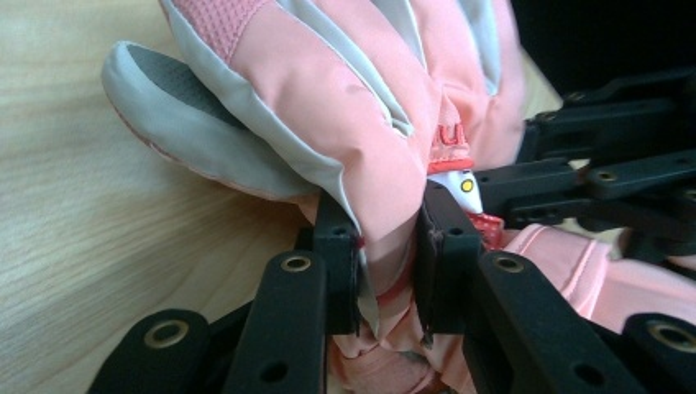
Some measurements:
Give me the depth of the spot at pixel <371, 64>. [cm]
I'd estimate 8.4 cm.
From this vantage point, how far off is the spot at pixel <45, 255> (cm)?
That's 9.8 cm.
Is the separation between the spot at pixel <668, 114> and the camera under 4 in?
No
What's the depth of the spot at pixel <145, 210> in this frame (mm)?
It's about 117 mm away.
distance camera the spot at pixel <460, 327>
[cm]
8.3 cm or so.
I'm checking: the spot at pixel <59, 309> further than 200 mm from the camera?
No
